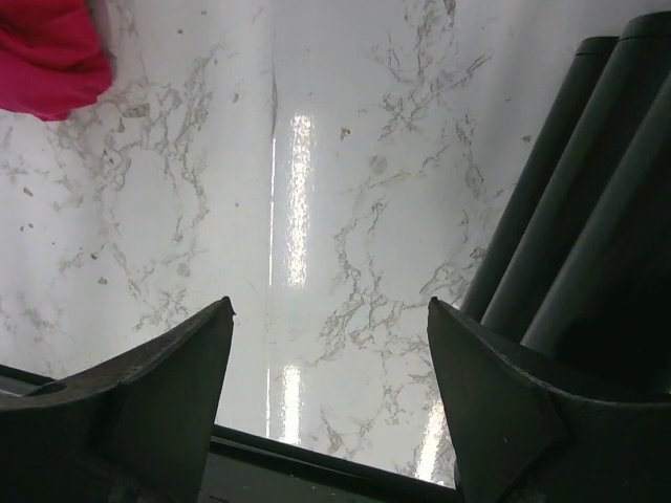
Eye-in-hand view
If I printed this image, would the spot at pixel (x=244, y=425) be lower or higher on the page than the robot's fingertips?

lower

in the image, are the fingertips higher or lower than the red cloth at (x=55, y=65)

lower

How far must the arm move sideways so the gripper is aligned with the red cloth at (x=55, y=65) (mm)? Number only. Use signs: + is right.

-184

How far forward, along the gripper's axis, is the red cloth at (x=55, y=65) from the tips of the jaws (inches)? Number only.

7.6

